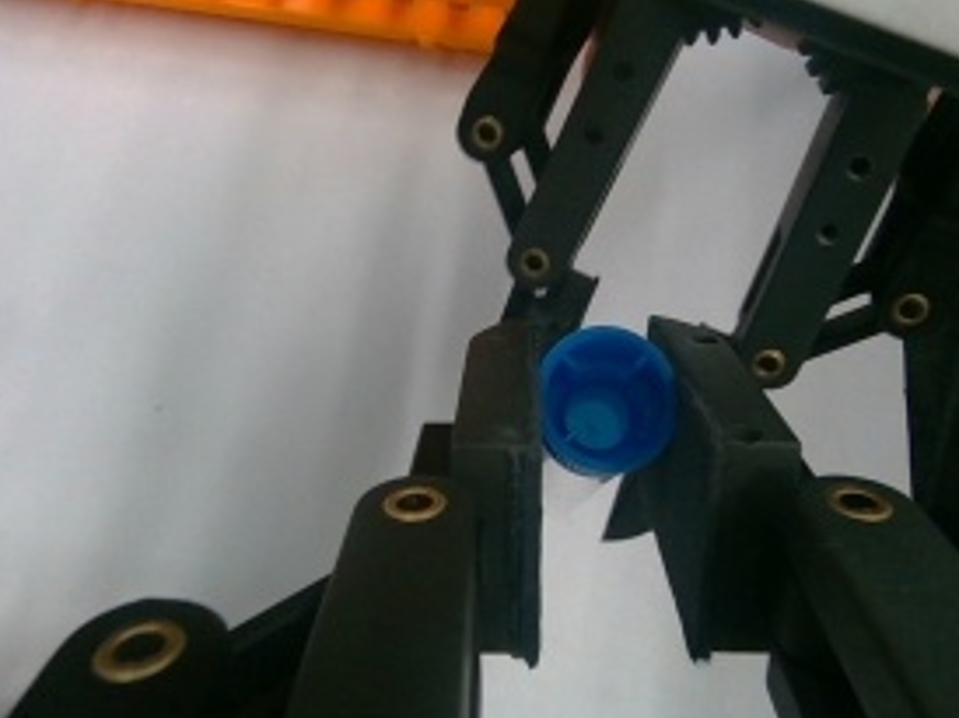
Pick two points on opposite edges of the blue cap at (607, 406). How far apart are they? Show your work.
True span: about 1.9 cm
Opposite edges: (607, 327), (607, 478)
Span in the image = 478 - 327 = 151 px
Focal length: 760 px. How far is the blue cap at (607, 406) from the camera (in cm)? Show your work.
Distance = focal length * true span / span in the image = 760 * 1.9 / 151 = 9.6 cm
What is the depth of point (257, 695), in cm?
6.3
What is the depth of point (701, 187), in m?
0.299
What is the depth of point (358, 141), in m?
0.293
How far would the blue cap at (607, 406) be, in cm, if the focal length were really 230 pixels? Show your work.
Distance = focal length * true span / span in the image = 230 * 1.9 / 151 = 2.9 cm
